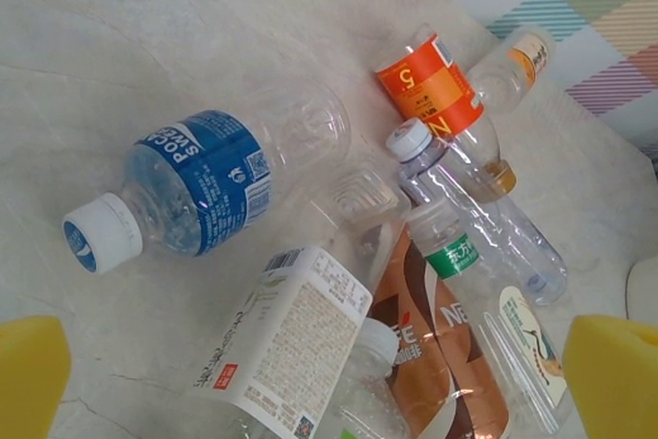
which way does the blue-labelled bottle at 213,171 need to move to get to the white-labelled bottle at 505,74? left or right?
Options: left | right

right

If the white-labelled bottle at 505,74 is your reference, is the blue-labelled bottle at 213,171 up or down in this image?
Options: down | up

down

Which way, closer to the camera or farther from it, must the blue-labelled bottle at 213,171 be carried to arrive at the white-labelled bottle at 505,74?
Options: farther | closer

farther

